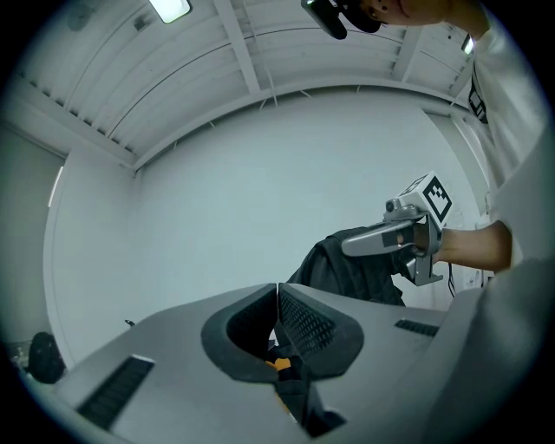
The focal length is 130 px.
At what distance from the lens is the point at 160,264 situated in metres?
1.10

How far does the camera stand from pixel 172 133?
4.031 ft

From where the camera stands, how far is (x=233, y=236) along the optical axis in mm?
1037

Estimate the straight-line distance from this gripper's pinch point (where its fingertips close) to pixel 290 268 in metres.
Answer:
0.86

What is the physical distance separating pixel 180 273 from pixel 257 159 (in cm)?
130.7

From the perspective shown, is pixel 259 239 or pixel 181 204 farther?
pixel 181 204

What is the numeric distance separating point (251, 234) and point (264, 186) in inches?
16.24

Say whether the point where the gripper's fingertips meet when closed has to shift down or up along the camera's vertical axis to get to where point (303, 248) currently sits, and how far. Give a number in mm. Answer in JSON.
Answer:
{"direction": "down", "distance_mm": 153}

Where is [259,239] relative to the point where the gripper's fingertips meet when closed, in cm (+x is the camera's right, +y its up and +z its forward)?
(-14.9, -9.9, 88.7)

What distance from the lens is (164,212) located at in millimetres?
1242

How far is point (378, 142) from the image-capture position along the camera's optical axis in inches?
39.55

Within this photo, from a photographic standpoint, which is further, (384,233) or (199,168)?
(199,168)

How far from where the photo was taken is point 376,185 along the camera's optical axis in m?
0.93

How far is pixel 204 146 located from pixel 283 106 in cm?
107.4

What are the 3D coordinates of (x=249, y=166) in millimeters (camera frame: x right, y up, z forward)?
(-267, 496, 1161)

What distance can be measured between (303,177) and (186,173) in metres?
1.31

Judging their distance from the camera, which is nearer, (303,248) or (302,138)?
(303,248)

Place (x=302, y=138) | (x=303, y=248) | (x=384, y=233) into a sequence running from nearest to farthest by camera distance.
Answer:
(x=384, y=233)
(x=303, y=248)
(x=302, y=138)

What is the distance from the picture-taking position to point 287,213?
1.00 m

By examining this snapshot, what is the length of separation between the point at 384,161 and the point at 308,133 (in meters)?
0.78

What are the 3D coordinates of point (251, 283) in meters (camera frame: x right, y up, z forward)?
(-0.205, -0.482, 0.935)

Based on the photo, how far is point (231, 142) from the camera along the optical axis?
4.185 ft

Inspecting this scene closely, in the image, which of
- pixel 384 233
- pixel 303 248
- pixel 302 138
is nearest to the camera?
pixel 384 233

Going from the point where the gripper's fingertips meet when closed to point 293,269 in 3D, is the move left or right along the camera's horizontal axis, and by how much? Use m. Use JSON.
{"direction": "right", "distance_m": 0.104}

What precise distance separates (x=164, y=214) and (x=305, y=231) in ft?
5.05

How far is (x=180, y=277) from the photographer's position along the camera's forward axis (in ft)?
3.37

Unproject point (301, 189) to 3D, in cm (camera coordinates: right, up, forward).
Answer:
(18.7, 24.6, 103.1)
